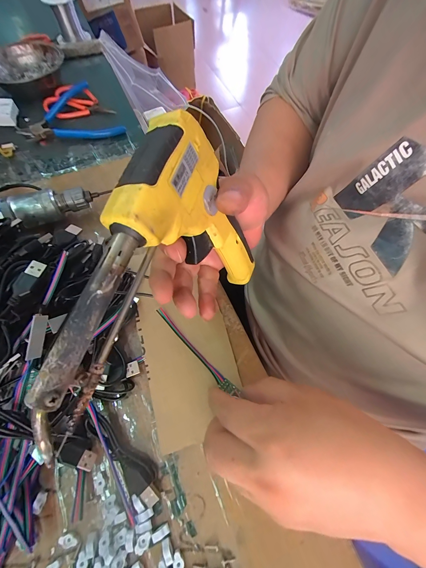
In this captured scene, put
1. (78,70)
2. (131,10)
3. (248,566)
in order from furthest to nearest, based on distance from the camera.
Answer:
1. (131,10)
2. (78,70)
3. (248,566)

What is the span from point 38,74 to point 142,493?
599 millimetres

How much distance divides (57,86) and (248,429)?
22.32 inches

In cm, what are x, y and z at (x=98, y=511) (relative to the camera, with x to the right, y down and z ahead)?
(-9.0, 17.9, 19.4)

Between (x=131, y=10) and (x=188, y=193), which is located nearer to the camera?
(x=188, y=193)

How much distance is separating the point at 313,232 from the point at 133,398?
243mm

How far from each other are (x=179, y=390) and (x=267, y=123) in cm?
32.9

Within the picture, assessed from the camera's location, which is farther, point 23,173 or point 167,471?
point 23,173

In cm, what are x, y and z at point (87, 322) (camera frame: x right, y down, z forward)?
(-5.6, 1.7, 11.2)

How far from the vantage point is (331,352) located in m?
0.256

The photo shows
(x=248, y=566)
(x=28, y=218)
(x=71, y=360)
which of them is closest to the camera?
(x=71, y=360)

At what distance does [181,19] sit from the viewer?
1307mm

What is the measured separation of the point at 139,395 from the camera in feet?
0.754

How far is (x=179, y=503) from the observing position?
196 millimetres

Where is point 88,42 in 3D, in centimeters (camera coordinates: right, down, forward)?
(-25.1, -48.5, 49.6)

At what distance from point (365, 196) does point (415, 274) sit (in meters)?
0.081

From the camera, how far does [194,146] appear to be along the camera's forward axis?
5.90 inches

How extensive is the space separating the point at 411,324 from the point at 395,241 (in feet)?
0.236

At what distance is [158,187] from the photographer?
128 millimetres

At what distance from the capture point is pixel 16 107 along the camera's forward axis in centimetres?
38.6

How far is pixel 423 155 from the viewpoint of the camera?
7.03 inches

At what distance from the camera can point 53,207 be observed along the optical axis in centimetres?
28.2

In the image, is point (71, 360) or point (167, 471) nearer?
point (71, 360)
